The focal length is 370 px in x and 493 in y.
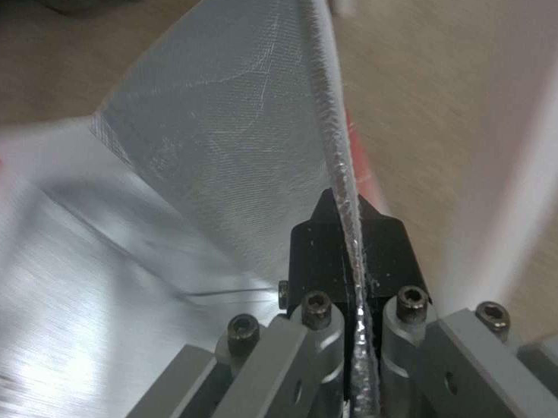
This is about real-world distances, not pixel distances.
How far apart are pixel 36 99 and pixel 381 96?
611 millimetres

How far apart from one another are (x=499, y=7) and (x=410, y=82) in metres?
0.26

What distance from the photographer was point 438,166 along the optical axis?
544mm

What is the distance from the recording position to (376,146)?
0.58 metres

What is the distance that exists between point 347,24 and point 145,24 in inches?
15.94

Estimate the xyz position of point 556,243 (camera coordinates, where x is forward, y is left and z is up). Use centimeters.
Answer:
(44.9, -36.0, -3.4)

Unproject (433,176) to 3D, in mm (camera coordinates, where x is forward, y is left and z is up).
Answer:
(537, -232, 36)

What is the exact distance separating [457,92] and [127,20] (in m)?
0.64

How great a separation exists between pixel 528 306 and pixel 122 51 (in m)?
0.74

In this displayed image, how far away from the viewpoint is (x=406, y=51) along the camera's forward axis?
681 millimetres

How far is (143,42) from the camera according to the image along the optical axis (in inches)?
28.49

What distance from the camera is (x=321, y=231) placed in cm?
11.8

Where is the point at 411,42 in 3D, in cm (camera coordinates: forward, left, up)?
(69.4, -25.6, 24.2)

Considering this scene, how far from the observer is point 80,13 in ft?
2.56

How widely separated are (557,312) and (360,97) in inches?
15.12

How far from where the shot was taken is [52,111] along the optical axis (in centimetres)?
67.0

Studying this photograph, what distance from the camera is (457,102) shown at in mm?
600

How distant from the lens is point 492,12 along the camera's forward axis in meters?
0.70
